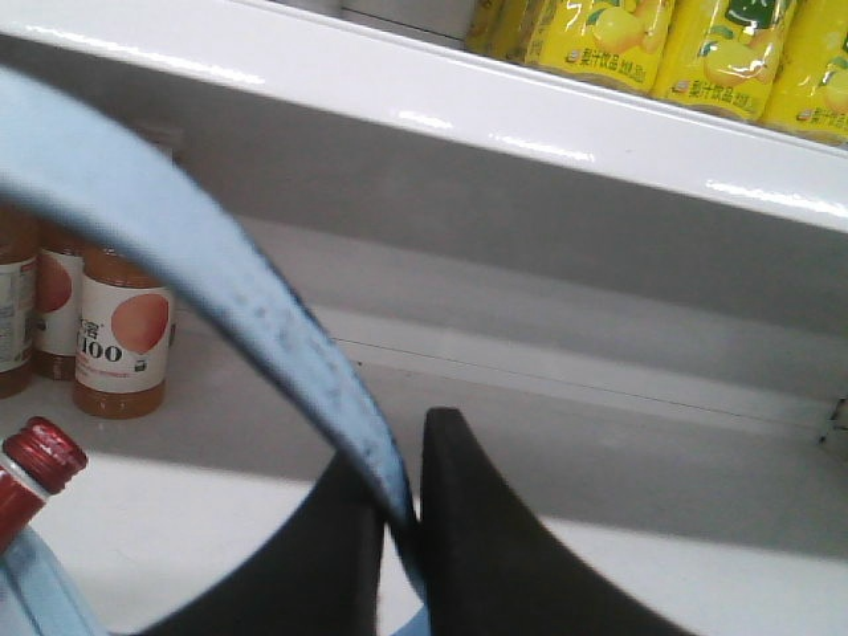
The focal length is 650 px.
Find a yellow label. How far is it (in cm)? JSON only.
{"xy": [725, 43], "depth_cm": 32.2}
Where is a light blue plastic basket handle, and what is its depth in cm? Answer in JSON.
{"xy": [74, 168], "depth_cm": 6.9}
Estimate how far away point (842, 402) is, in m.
0.739
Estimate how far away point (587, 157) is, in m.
0.257
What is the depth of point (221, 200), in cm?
58.3
